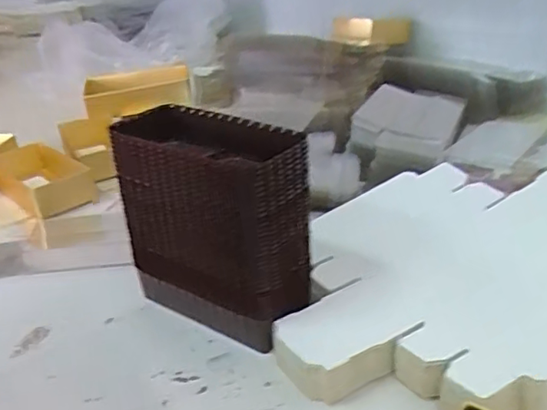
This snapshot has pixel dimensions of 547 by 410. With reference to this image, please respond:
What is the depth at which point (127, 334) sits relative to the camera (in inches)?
14.47

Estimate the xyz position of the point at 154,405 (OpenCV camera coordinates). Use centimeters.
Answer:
(-6.4, 10.7, 31.1)

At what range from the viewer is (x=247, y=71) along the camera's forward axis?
66.7cm

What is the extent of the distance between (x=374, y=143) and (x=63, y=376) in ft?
1.011

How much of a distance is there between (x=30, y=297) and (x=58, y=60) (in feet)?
1.894

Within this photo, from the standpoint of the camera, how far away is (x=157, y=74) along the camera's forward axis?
627 millimetres

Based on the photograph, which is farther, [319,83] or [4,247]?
[319,83]

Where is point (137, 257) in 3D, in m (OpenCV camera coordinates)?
(-0.088, 0.034, 0.374)

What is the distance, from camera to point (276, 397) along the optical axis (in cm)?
31.4

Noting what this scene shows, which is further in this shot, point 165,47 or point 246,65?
point 165,47

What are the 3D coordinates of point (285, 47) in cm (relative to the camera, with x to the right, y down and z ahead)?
(1.3, -17.6, 64.8)

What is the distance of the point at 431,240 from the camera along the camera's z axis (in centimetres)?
38.5

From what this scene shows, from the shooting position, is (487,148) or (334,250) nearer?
(334,250)

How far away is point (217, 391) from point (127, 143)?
5.82 inches

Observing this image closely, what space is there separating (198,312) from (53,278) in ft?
0.443

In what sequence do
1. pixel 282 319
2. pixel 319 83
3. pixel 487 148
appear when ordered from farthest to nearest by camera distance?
1. pixel 319 83
2. pixel 487 148
3. pixel 282 319

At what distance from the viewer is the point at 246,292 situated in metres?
0.329

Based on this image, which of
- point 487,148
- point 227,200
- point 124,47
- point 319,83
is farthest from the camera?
point 124,47

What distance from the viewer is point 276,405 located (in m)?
0.309

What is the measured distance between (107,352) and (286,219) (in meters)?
0.142

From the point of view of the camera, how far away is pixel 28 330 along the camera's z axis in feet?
1.226

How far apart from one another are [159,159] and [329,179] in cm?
20.5

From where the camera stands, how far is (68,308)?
1.287 feet
